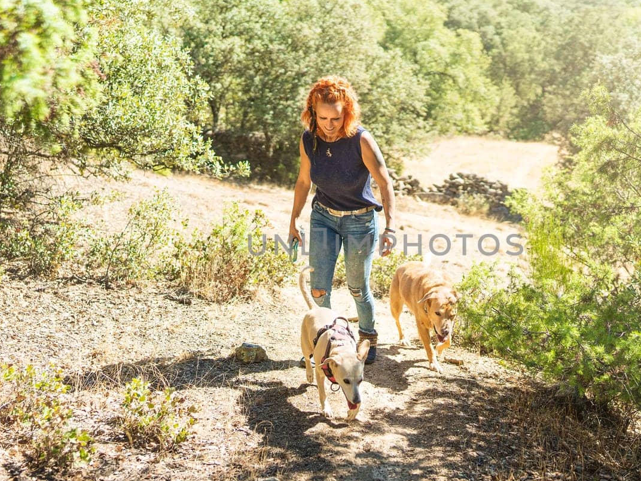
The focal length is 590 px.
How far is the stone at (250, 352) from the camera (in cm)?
516.4
